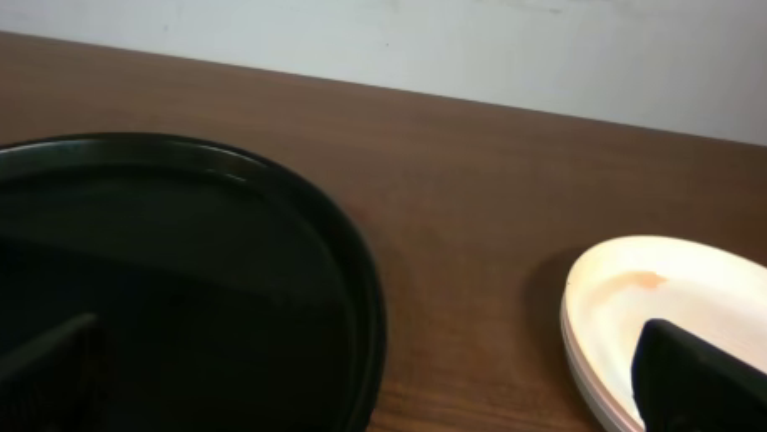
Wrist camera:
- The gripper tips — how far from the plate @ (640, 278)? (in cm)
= 31.4
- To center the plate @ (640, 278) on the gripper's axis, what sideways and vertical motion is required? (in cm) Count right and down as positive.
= (17.4, 15.3)
